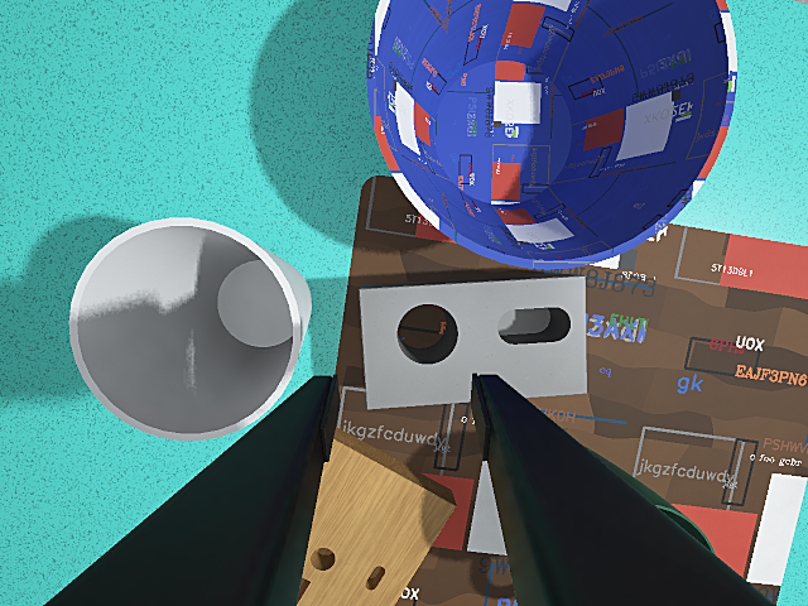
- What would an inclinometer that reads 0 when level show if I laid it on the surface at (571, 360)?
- 0°.
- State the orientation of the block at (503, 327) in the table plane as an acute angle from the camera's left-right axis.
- 3°.
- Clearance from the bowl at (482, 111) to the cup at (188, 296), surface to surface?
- 61 mm.
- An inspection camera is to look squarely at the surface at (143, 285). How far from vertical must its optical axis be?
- 83°.
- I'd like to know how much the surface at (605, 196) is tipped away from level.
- 66°.
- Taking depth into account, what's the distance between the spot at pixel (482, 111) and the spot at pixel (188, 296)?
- 202 mm.
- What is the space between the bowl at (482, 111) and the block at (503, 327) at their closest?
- 22 mm.
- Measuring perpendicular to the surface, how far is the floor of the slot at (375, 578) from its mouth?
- 11 mm.
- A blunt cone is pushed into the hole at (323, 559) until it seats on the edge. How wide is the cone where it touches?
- 15 mm.
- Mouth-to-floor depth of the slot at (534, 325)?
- 30 mm.
